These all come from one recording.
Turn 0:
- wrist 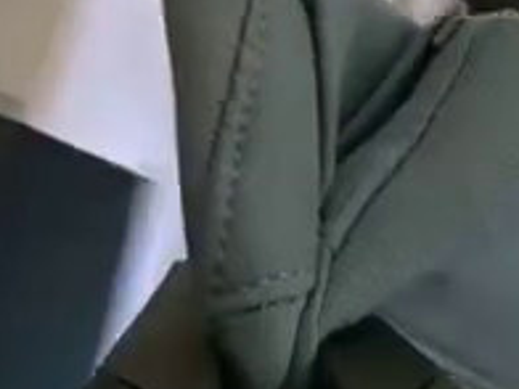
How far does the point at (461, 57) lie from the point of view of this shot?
approximately 3.9 in

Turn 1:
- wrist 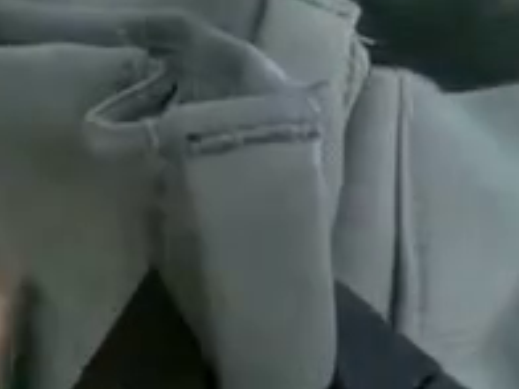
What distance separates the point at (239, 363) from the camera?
approximately 3.1 in

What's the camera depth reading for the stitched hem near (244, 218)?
approximately 3.1 in

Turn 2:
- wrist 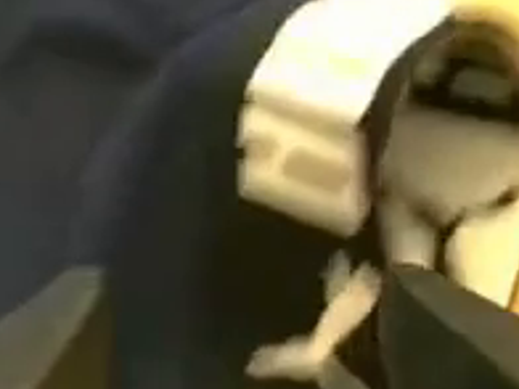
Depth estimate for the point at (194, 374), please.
approximately 6.8 in

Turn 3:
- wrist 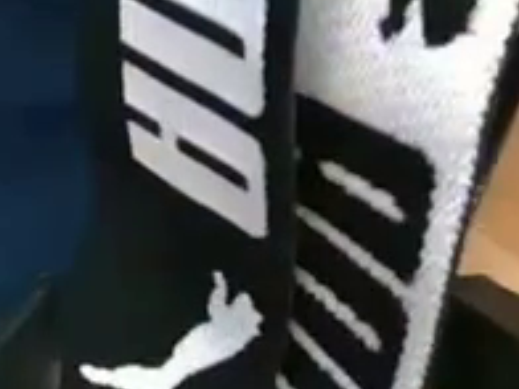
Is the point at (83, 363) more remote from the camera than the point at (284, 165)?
yes

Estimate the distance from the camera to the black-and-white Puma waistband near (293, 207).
approximately 3.7 in

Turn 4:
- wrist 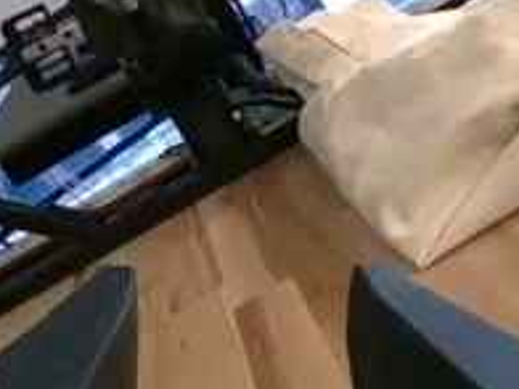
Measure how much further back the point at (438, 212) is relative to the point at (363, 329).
approximately 15.5 in

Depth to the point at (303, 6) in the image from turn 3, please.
approximately 3.3 in

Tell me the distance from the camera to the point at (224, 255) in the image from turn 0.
approximately 3.3 in

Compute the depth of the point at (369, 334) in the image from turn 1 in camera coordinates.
approximately 3.3 in

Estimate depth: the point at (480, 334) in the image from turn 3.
approximately 3.6 in

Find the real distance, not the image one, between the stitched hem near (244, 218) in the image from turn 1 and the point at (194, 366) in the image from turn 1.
approximately 0.5 in

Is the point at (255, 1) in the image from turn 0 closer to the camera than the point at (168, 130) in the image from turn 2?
yes

